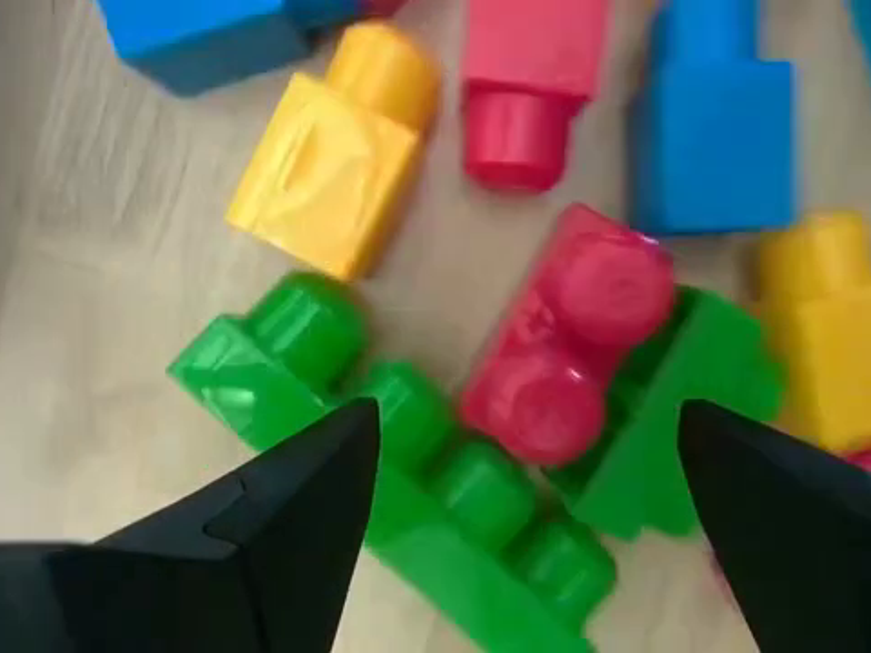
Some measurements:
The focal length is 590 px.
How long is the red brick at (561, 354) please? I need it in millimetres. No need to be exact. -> 56
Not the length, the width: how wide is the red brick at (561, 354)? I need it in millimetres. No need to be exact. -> 29
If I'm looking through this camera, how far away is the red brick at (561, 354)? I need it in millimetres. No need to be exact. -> 133
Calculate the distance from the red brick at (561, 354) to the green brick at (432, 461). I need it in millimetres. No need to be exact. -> 43
